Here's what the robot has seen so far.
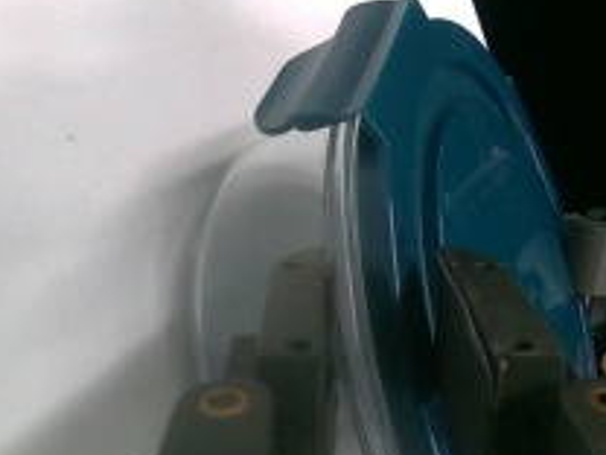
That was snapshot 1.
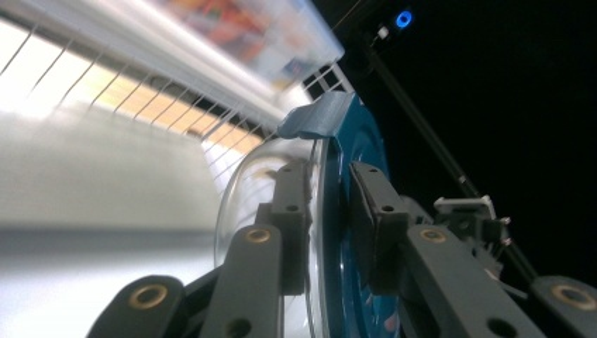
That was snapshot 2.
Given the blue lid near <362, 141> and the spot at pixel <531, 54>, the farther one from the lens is the spot at pixel <531, 54>.
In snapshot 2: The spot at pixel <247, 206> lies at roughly 166 millimeters from the camera.
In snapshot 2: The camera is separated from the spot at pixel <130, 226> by 303 millimeters.
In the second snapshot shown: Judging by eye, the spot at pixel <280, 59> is 225 millimeters from the camera.
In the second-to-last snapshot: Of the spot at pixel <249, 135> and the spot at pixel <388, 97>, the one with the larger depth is the spot at pixel <249, 135>.
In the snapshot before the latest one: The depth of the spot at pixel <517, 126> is 197 millimeters.
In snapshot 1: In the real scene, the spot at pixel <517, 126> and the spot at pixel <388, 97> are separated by 96 millimeters, point to point.
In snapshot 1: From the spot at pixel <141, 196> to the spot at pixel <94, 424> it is 54 millimeters.
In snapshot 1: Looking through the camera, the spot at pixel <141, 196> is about 154 millimeters away.
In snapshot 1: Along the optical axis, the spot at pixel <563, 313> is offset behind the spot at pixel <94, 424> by 81 millimeters.
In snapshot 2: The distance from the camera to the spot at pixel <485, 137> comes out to 1165 millimeters.
